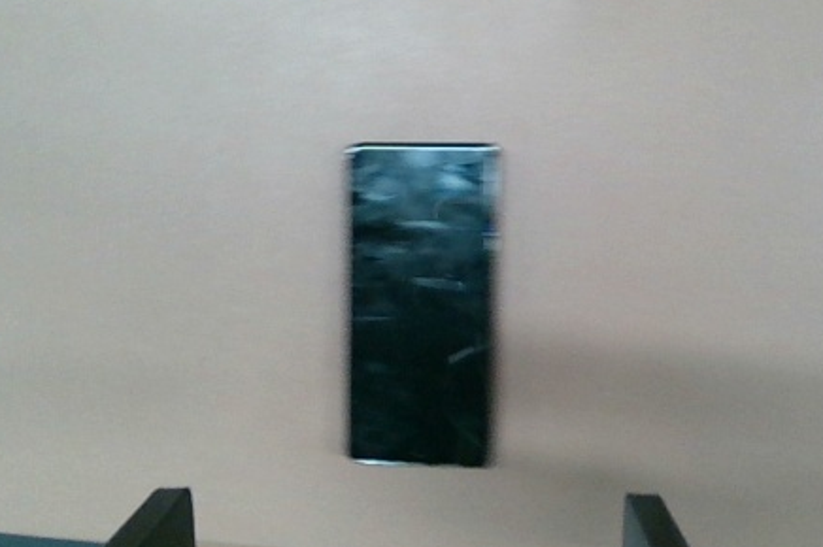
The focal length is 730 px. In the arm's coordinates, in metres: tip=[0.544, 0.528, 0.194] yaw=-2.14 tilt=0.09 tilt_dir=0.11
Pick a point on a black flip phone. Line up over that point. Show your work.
Black flip phone: at (423, 197)
Going straight down, the gripper lands at: (461, 349)
Gap right in the image ≈ -0.017 m
Gap up in the image ≈ 0.076 m
Image right, in the arm's axes = (cos(yaw), sin(yaw)) = (cos(-2.14), sin(-2.14)) = (-0.539, -0.842)
Image up, in the arm's axes = (-sin(yaw), cos(yaw)) = (0.842, -0.539)
Move = gap right × image right + gap up × image up = -0.017 × (-0.539, -0.842) + 0.076 × (0.842, -0.539) = (0.073, -0.027) m
Target = tip + move = (0.544, 0.528) + (0.073, -0.027) = (0.617, 0.501) m
Length of the move = √(0.073² + (-0.027)²) = 0.078 m
Lined up already (within 0.02 m)? 0.078 ≥ 0.02, so no
